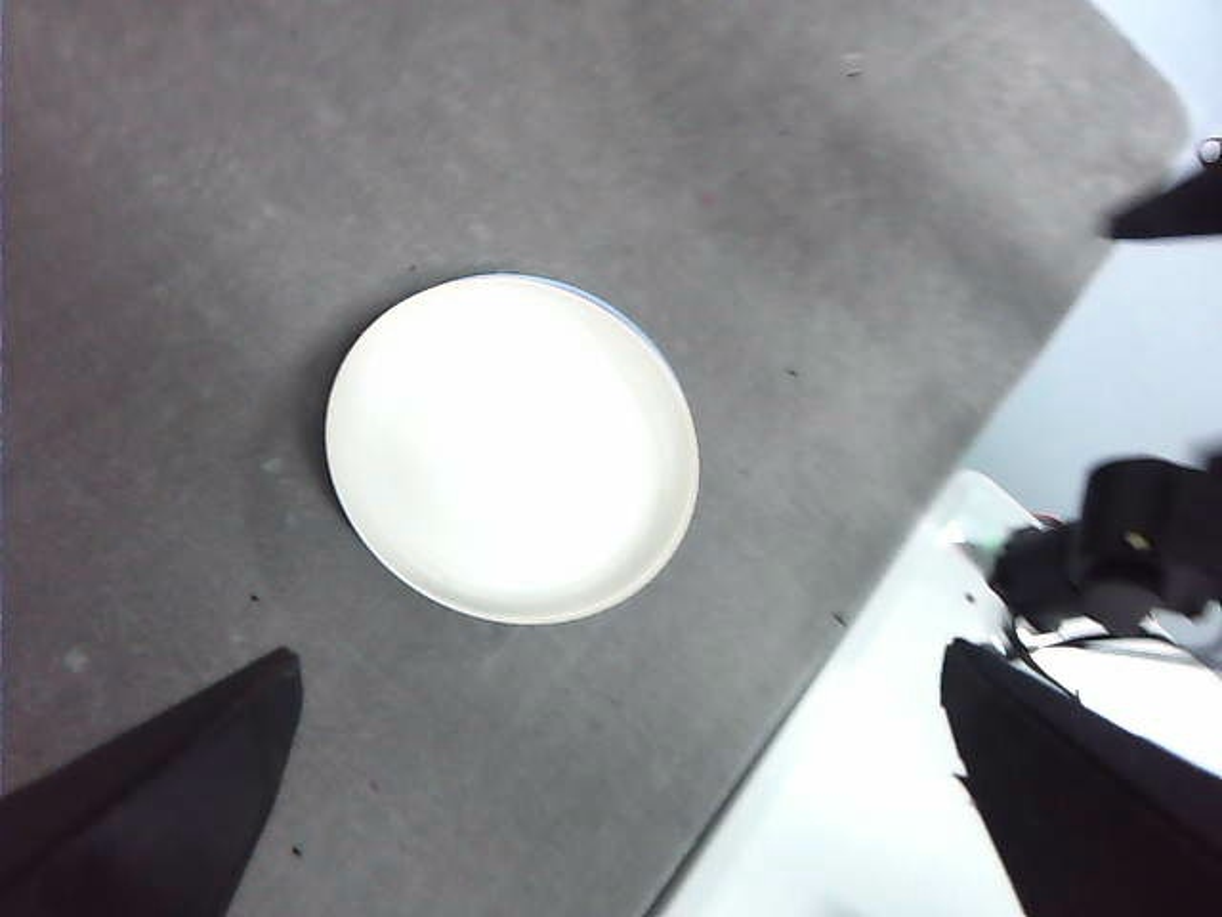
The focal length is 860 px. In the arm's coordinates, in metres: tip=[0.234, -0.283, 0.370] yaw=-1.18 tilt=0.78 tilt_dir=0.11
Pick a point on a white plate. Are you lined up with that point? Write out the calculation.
White plate: pixel (510, 446)
Going straight down, the gripper lands at: (449, 770)
Error right in the image: about 0.021 m
Error up in the image: about 0.173 m
Image right, in the arm's axes = (cos(yaw), sin(yaw)) = (cos(-1.18), sin(-1.18)) = (0.381, -0.925)
Image up, in the arm's axes = (-sin(yaw), cos(yaw)) = (0.925, 0.381)
Move = error right * image right + error up * image up = 0.021 * (0.381, -0.925) + 0.173 * (0.925, 0.381) = (0.168, 0.046) m
New position = tip + move = (0.234, -0.283) + (0.168, 0.046) = (0.402, -0.237) m
Distance to move = sqrt(0.168^2 + 0.046^2) = 0.174 m
Lined up (within 0.02 m)? 0.174 >= 0.02, so no
